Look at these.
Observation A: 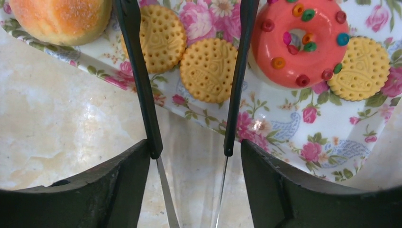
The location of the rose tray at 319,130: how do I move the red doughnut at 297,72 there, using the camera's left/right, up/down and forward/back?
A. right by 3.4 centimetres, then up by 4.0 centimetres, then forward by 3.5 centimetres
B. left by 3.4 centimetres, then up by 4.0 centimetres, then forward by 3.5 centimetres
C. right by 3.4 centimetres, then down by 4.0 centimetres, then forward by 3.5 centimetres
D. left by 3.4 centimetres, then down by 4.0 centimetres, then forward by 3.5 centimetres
C
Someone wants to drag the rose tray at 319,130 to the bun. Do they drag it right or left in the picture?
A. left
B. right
A
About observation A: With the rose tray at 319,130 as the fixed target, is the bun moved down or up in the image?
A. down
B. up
A
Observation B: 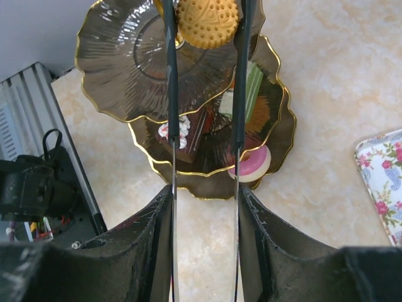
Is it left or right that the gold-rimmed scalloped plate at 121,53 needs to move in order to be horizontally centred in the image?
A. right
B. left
A
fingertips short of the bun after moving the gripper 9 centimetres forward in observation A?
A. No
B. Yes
A
